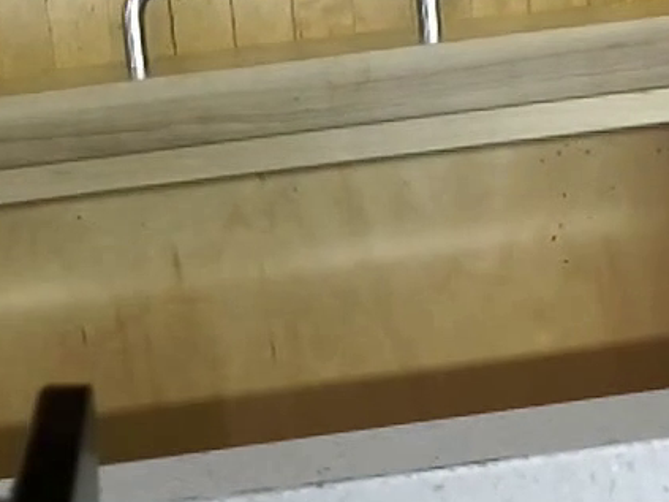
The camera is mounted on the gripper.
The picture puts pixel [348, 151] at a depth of 34 cm.
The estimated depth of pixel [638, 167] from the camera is 47 cm.
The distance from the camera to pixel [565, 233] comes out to 47 cm.
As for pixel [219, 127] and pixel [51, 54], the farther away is pixel [51, 54].
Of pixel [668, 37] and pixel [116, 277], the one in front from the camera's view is pixel [668, 37].
